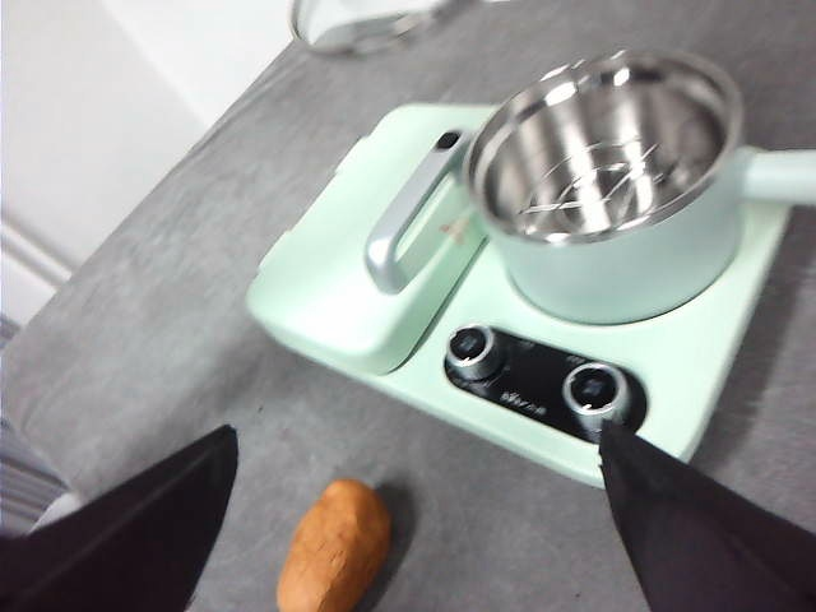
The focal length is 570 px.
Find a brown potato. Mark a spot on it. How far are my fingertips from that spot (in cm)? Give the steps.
Where the fingertips would meet: pixel (422, 442), depth ≈ 12.3 cm
Brown potato: pixel (341, 541), depth ≈ 35.8 cm
Ahead = object depth - fingertip depth = 35.8 - 12.3 = 23.5 cm
Right of the fingertips ≈ -4.9 cm
Down from the fingertips ≈ 11.8 cm
Total distance = sqrt(ahead^2 + right^2 + down^2) = sqrt(23.5^2 + (-4.9)^2 + 11.8^2) = 26.7 cm
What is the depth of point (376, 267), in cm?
39.1
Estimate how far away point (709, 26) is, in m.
0.57
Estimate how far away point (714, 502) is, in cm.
8.6
